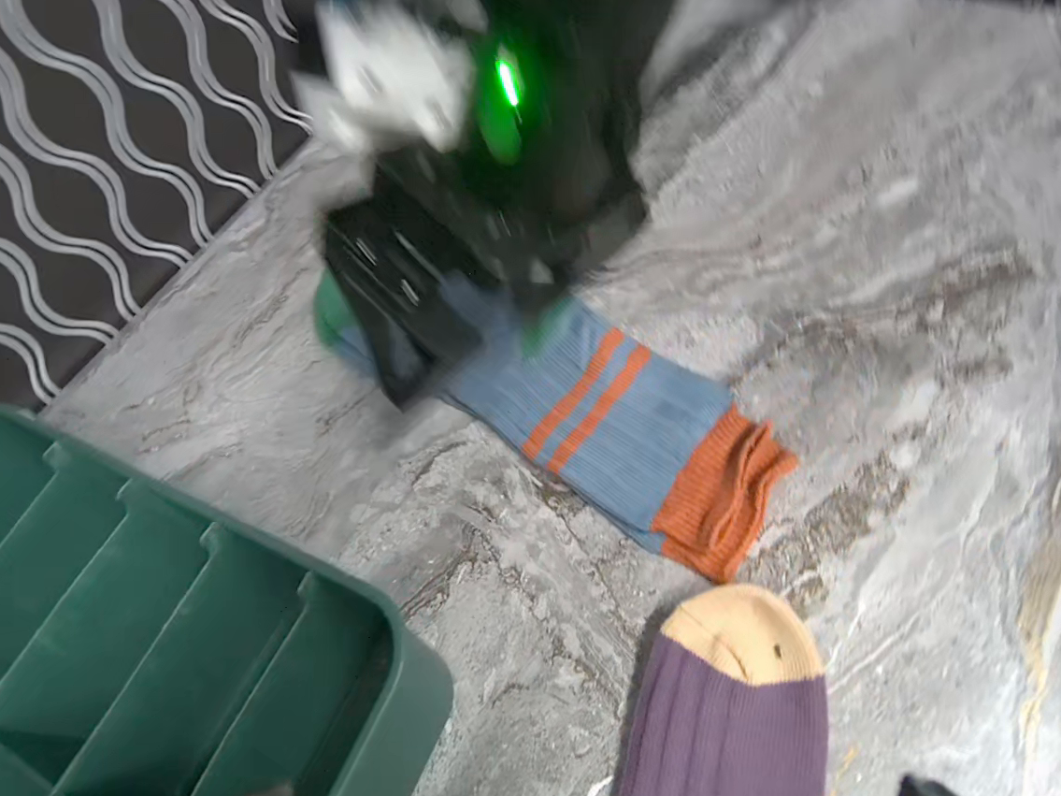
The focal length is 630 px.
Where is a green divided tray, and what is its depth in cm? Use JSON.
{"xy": [61, 660], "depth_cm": 29.8}
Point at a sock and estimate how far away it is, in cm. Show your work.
Pixel: (615, 419)
Endpoints: (562, 478), (640, 344)
Size in the image = sqrt((640 - 562)**2 + (478 - 344)**2) = 155 px
Actual size ~ 9.1 cm
Distance from the camera = focal length * actual size / size in the image = 630 * 9.1 / 155 = 37.0 cm
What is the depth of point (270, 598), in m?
0.325
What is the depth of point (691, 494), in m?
0.331
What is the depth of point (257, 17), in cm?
51.5
